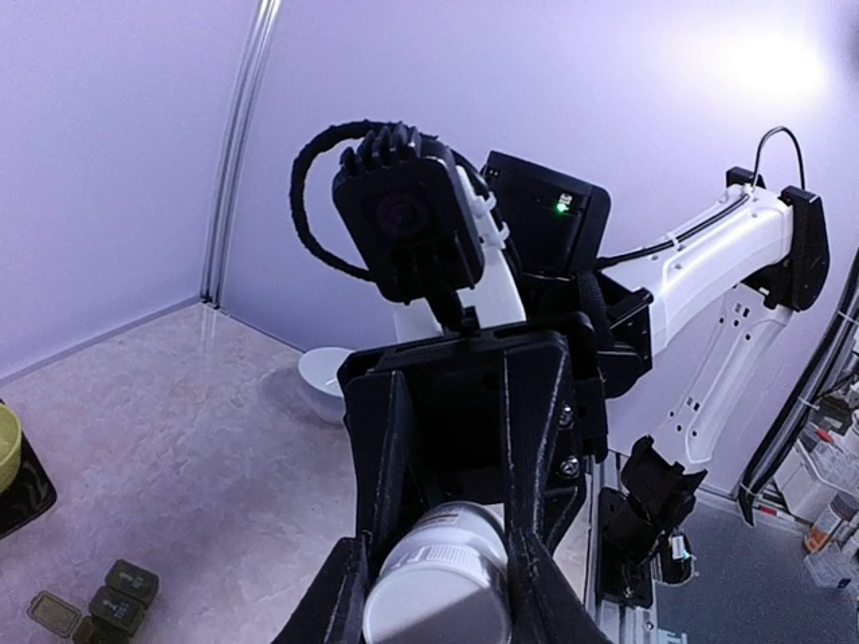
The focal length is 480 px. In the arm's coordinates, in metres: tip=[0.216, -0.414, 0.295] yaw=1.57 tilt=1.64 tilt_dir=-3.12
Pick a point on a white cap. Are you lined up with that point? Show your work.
White cap: at (439, 596)
Going straight down, the gripper lands at: (437, 556)
Offset right in the image ≈ -0.002 m
Offset up in the image ≈ -0.016 m
Image right, in the arm's axes = (cos(yaw), sin(yaw)) = (cos(1.57), sin(1.57)) = (0.001, 1.000)
Image up, in the arm's axes = (-sin(yaw), cos(yaw)) = (-1.000, 0.001)
Move = offset right × image right + offset up × image up = -0.002 × (0.001, 1.000) + (-0.016) × (-1.000, 0.001) = (0.016, -0.002) m
Target = tip + move = (0.216, -0.414) + (0.016, -0.002) = (0.232, -0.416) m
Distance to move = √(0.016² + (-0.002)²) = 0.016 m
Lined up (within 0.02 m)? 0.016 < 0.02, so yes
